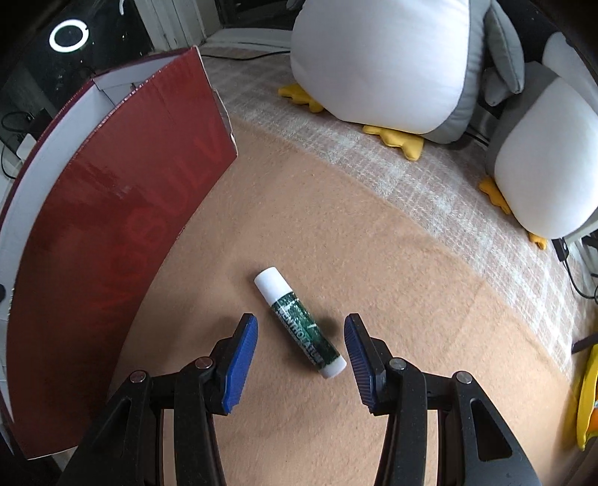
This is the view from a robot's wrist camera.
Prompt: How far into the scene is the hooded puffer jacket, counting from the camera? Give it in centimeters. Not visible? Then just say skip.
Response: skip

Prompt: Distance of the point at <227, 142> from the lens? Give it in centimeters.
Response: 14.5

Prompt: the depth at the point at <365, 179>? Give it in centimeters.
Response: 16.1

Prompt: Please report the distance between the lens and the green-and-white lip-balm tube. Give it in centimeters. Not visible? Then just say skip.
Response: 11.8

